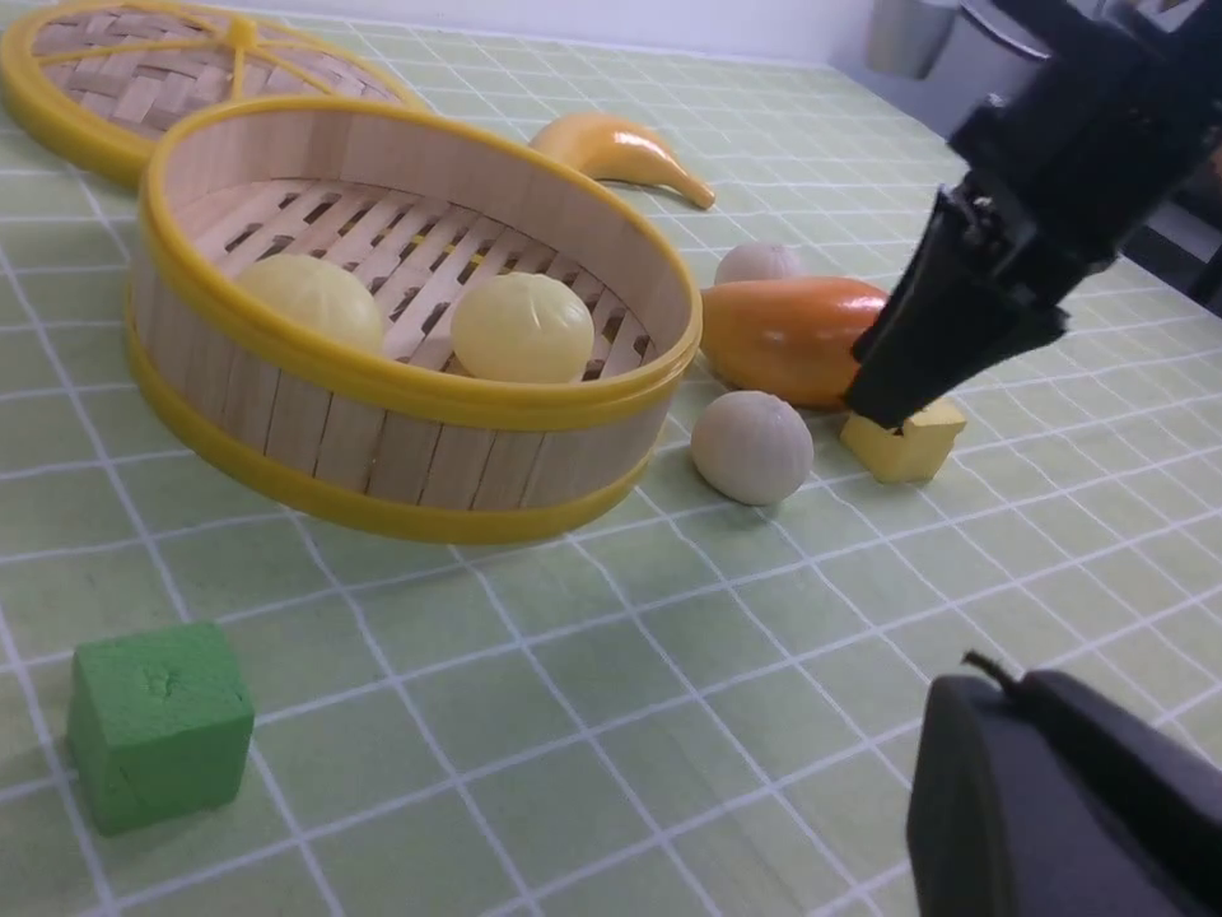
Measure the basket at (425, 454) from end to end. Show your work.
True size ~ 19.7 cm
Edge pixels: (140, 232), (665, 416)
Apparent size = sqrt((665 - 140)**2 + (416 - 232)**2) = 556 px
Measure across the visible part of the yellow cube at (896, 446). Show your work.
True size ~ 4.7 cm
Edge pixels: (853, 454), (957, 435)
Apparent size = sqrt((957 - 853)**2 + (454 - 435)**2) = 106 px
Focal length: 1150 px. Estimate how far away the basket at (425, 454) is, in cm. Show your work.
Distance = focal length * true size / apparent size = 1150 * 19.7 / 556 = 40.7 cm
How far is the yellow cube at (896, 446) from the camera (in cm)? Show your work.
Distance = focal length * true size / apparent size = 1150 * 4.7 / 106 = 51.0 cm
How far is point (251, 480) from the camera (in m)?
0.395
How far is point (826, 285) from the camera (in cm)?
55.6
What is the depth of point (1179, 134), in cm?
34.6
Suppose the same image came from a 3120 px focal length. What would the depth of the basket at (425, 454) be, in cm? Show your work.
Distance = focal length * true size / apparent size = 3120 * 19.7 / 556 = 110.5 cm
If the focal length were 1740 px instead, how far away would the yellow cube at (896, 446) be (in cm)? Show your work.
Distance = focal length * true size / apparent size = 1740 * 4.7 / 106 = 77.2 cm
